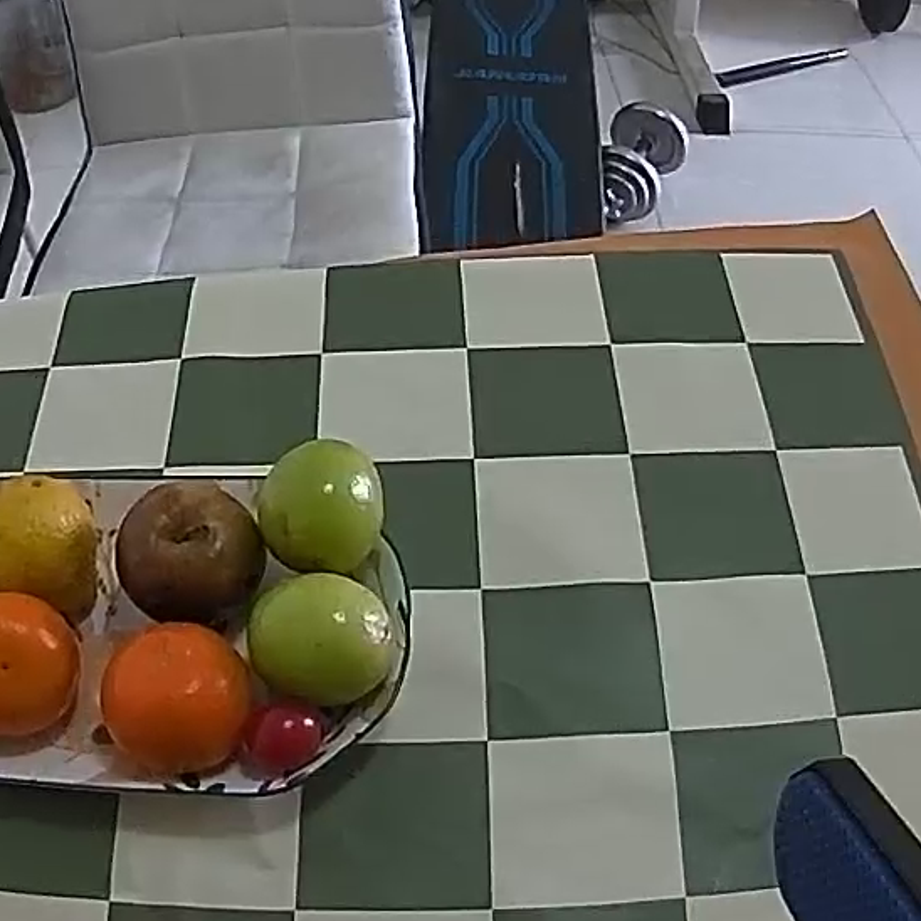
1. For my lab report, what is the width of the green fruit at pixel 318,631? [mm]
Looks like 61 millimeters.
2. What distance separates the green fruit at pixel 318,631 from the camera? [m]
The camera is 0.407 meters from the green fruit at pixel 318,631.
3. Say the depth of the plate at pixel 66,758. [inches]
Approximately 16.8 inches.
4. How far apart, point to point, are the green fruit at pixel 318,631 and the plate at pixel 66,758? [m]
I get 0.128 meters.
